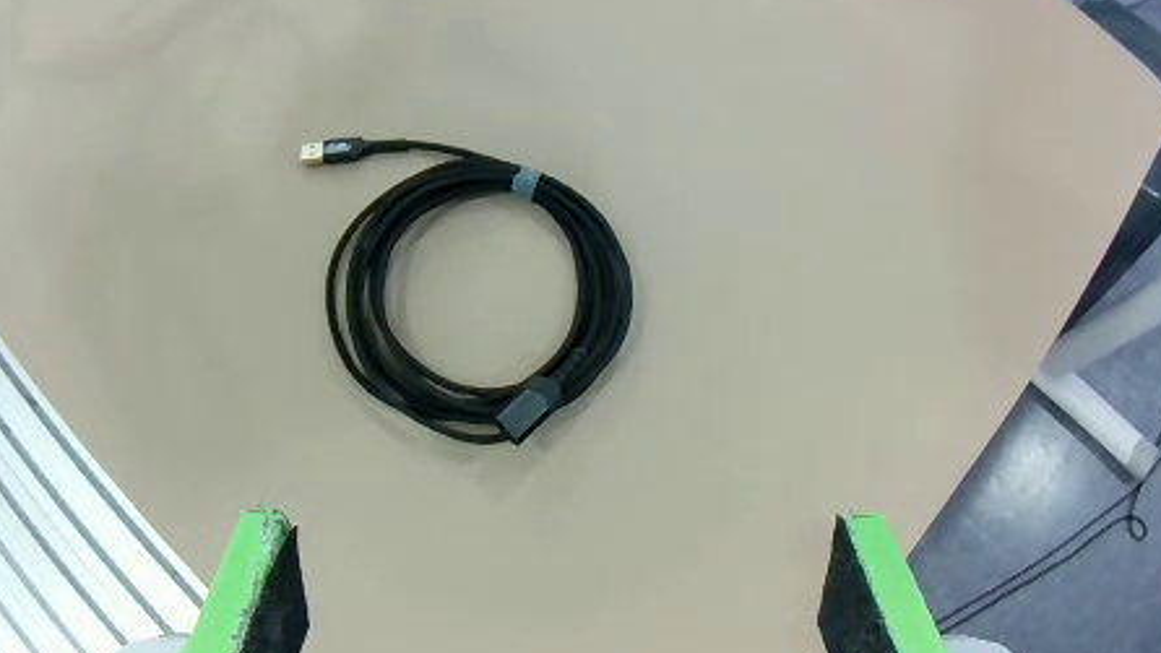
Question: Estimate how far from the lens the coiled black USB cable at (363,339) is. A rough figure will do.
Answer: 457 mm

